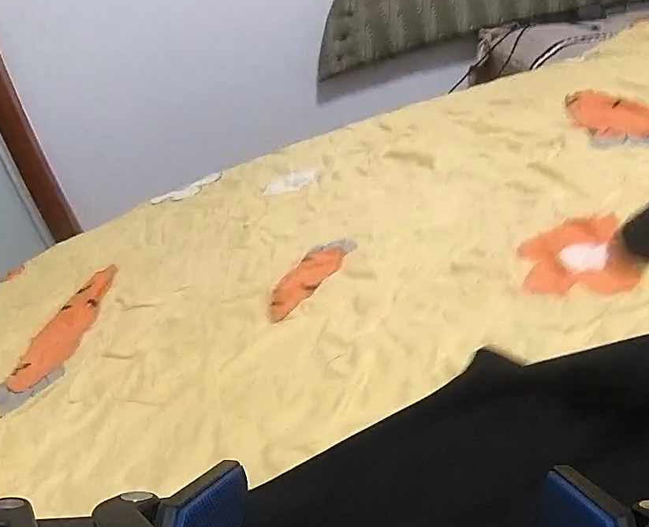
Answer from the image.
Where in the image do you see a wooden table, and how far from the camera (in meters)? I can't see the wooden table here.
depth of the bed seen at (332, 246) I'd say 0.46 m.
